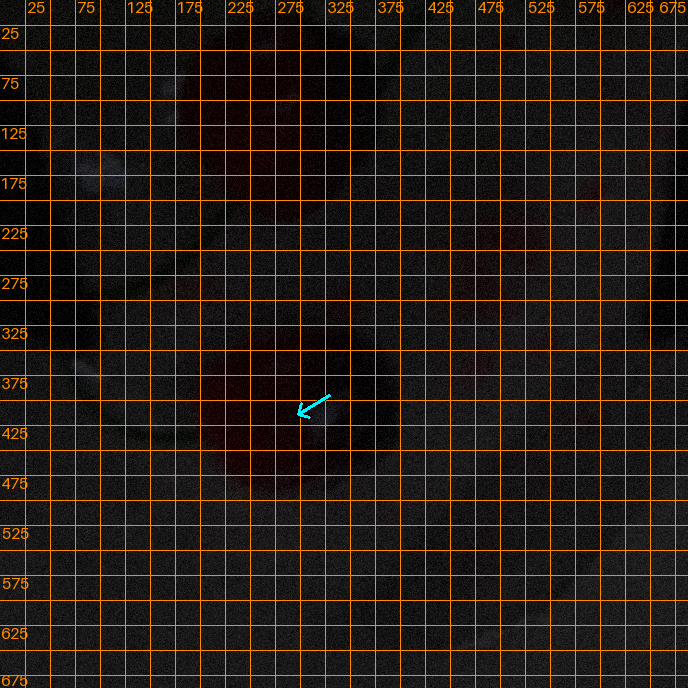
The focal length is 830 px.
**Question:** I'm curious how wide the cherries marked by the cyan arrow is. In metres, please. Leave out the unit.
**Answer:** 0.032

